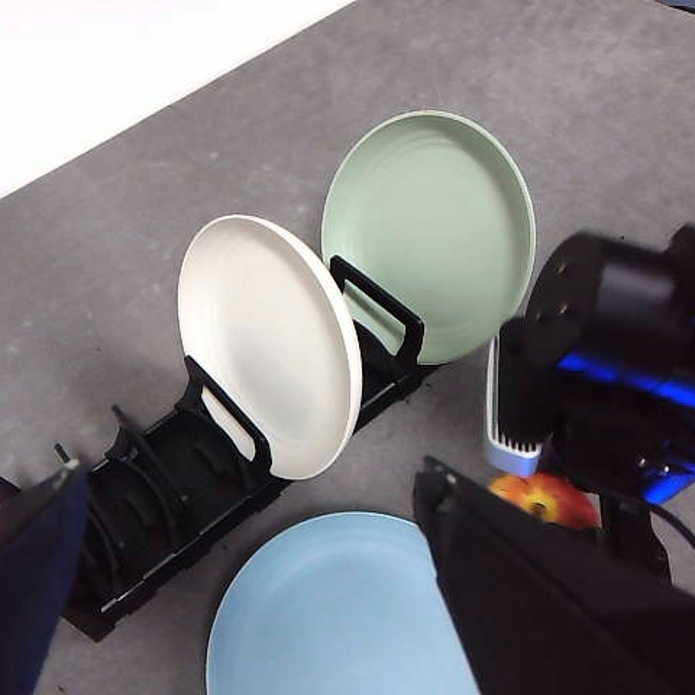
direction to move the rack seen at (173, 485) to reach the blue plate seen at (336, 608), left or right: right
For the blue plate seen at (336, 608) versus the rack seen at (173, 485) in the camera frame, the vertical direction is down.
